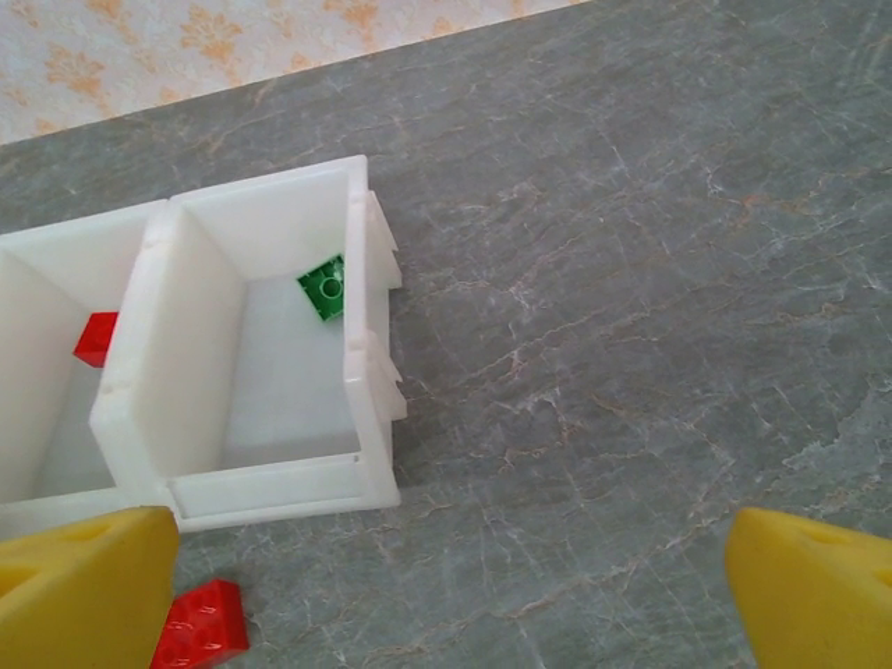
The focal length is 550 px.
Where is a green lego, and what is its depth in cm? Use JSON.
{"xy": [324, 285], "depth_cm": 32.9}
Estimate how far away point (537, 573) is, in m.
0.247
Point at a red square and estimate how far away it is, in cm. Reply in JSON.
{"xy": [91, 349], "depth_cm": 33.7}
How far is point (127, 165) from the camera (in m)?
0.487
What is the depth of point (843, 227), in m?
0.307
